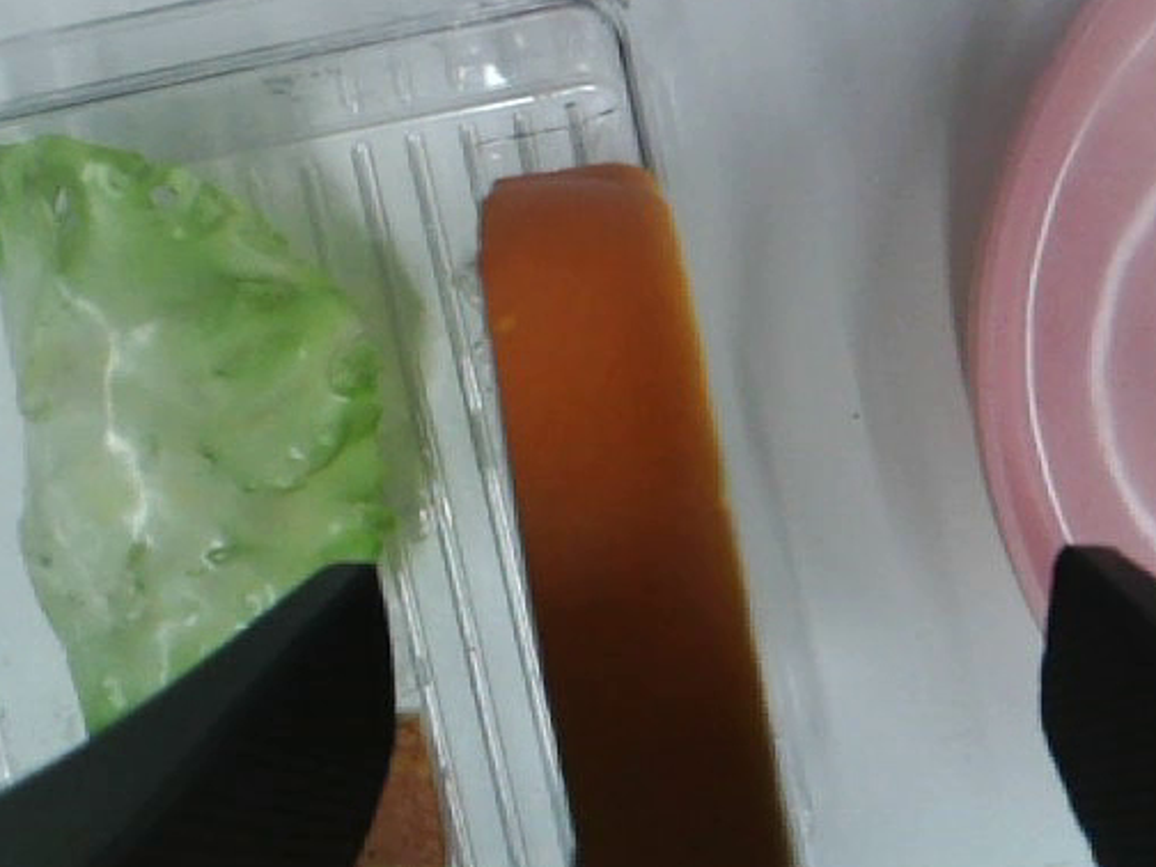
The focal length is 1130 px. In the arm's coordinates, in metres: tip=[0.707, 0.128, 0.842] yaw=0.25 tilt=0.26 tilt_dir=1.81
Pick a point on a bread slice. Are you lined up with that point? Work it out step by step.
Bread slice: pixel (634, 595)
Spot straight below the gripper: (708, 635)
Gap right in the picture: about -0.007 m
Gap up in the picture: about 0.012 m
Picture right, in the arm's axes = (cos(yaw), sin(yaw)) = (cos(0.25), sin(0.25)) = (0.969, 0.247)
Picture up, in the arm's axes = (-sin(yaw), cos(yaw)) = (-0.247, 0.969)
Move = gap right * picture right + gap up * picture up = -0.007 * (0.969, 0.247) + 0.012 * (-0.247, 0.969) = (-0.010, 0.010) m
Target = tip + move = (0.707, 0.128) + (-0.010, 0.010) = (0.697, 0.138) m
Length of the move = sqrt((-0.010)^2 + 0.010^2) = 0.014 m
Lined up (within 0.02 m)? 0.014 < 0.02, so yes
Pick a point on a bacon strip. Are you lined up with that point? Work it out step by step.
Bacon strip: pixel (404, 861)
Spot straight below the gripper: (708, 635)
Gap right in the picture: about -0.058 m
Gap up in the picture: about -0.087 m
Picture right, in the arm's axes = (cos(yaw), sin(yaw)) = (cos(0.25), sin(0.25)) = (0.969, 0.247)
Picture up, in the arm's axes = (-sin(yaw), cos(yaw)) = (-0.247, 0.969)
Move = gap right * picture right + gap up * picture up = -0.058 * (0.969, 0.247) + (-0.087) * (-0.247, 0.969) = (-0.035, -0.099) m
Target = tip + move = (0.707, 0.128) + (-0.035, -0.099) = (0.672, 0.029) m
Length of the move = sqrt((-0.035)^2 + (-0.099)^2) = 0.105 m
Lined up (within 0.02 m)? 0.105 >= 0.02, so no
